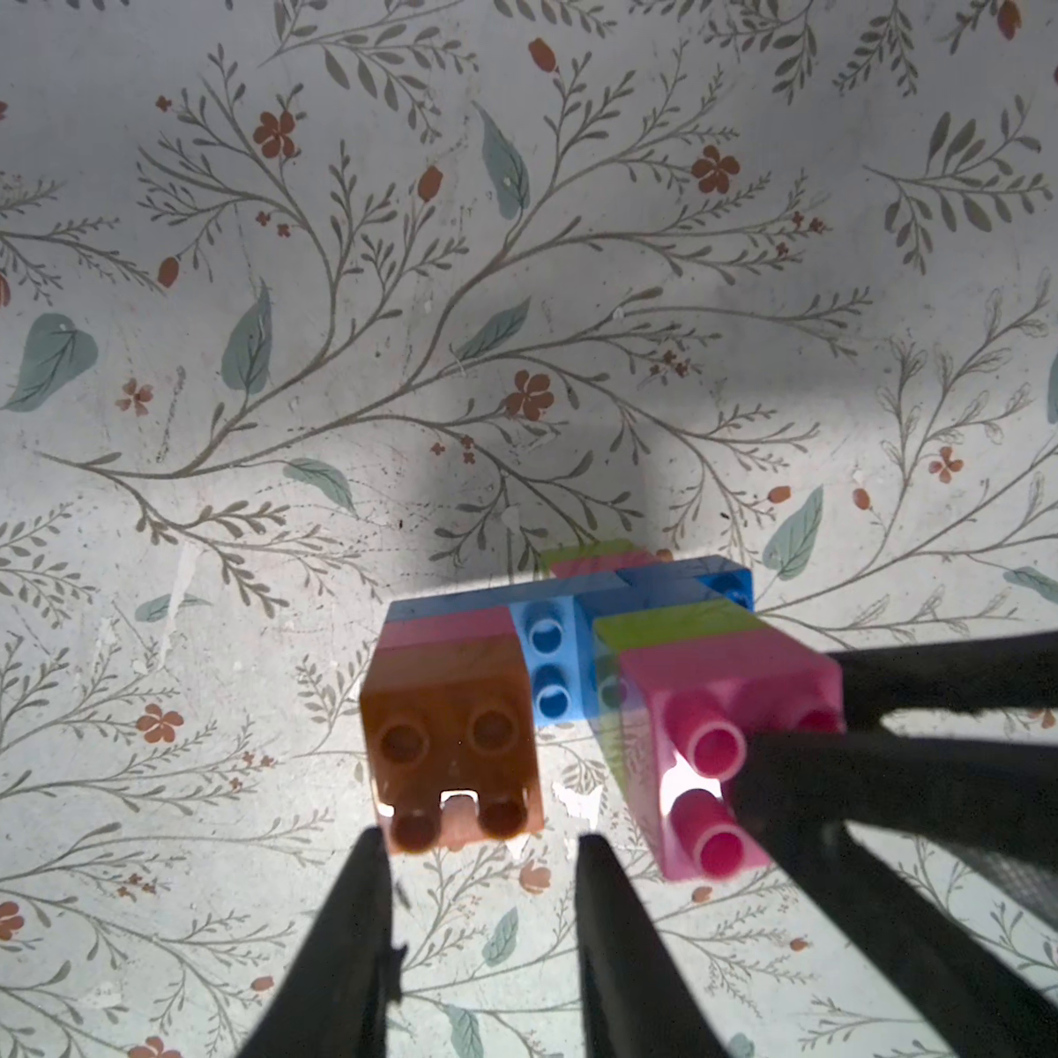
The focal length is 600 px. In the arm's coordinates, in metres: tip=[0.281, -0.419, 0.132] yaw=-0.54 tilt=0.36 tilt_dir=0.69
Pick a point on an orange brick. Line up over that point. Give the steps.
Orange brick: pixel (445, 696)
Where the gripper would land: (493, 818)
Gap right in the image: about -0.008 m
Gap up in the image: about 0.021 m
Image right, in the arm's axes = (cos(yaw), sin(yaw)) = (cos(-0.54), sin(-0.54)) = (0.858, -0.514)
Image up, in the arm's axes = (-sin(yaw), cos(yaw)) = (0.514, 0.858)
Move = gap right * image right + gap up * image up = -0.008 * (0.858, -0.514) + 0.021 * (0.514, 0.858) = (0.004, 0.022) m
Goal = tip + move = (0.281, -0.419) + (0.004, 0.022) = (0.285, -0.397) m
Length of the move = sqrt(0.004^2 + 0.022^2) = 0.022 m
Lined up to begin with (within 0.02 m)? 0.022 >= 0.02, so no
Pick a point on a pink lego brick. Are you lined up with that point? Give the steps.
Pink lego brick: pixel (722, 689)
Where the gripper would land: (493, 818)
Gap right in the image: about 0.035 m
Gap up in the image: about 0.027 m
Image right, in the arm's axes = (cos(yaw), sin(yaw)) = (cos(-0.54), sin(-0.54)) = (0.858, -0.514)
Image up, in the arm's axes = (-sin(yaw), cos(yaw)) = (0.514, 0.858)
Move = gap right * image right + gap up * image up = 0.035 * (0.858, -0.514) + 0.027 * (0.514, 0.858) = (0.044, 0.005) m
Goal = tip + move = (0.281, -0.419) + (0.044, 0.005) = (0.325, -0.414) m
Length of the move = sqrt(0.044^2 + 0.005^2) = 0.044 m
Lined up (within 0.02 m)? 0.044 >= 0.02, so no
